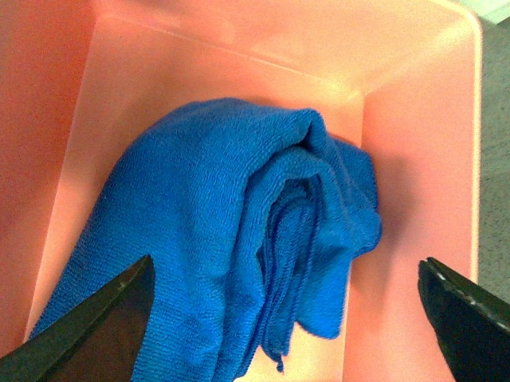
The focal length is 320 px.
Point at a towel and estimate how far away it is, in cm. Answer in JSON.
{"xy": [239, 238], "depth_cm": 16.9}
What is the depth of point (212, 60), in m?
0.236
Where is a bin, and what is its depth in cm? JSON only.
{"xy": [414, 191], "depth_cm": 20.5}
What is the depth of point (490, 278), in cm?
30.8
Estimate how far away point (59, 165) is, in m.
0.194
